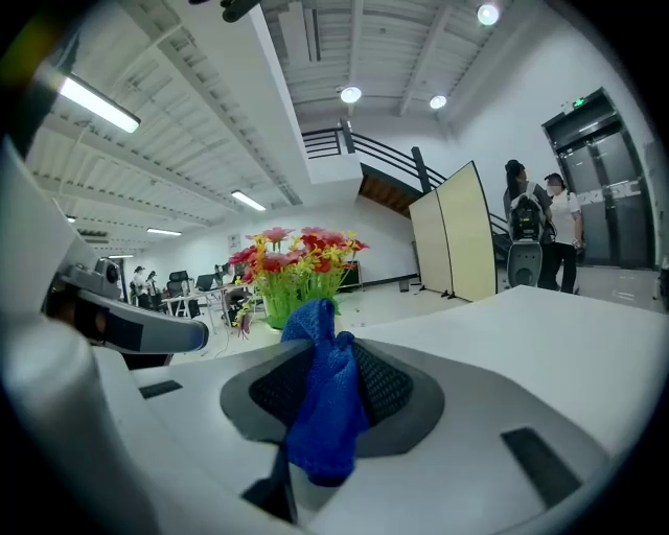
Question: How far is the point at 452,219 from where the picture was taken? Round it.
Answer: The camera is separated from the point at 452,219 by 2.0 metres.

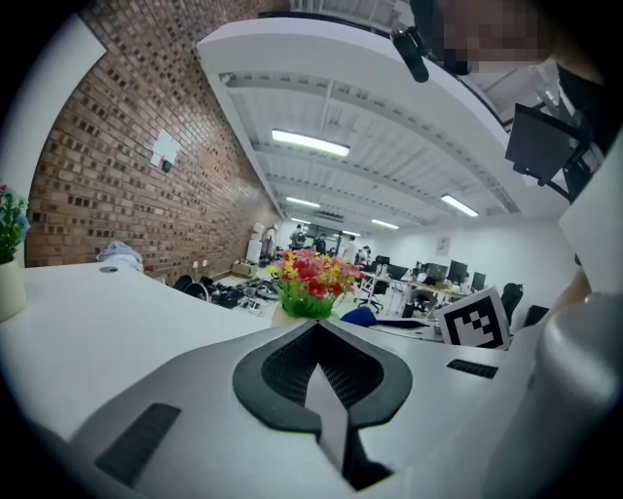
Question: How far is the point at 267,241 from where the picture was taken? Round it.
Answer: The camera is separated from the point at 267,241 by 4.7 metres.

